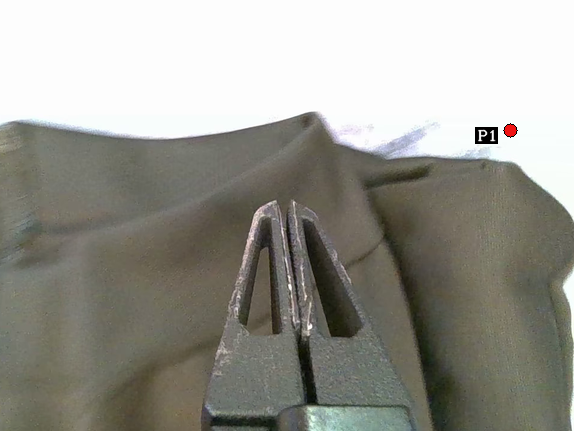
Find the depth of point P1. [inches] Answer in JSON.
{"value_in": 7.9}
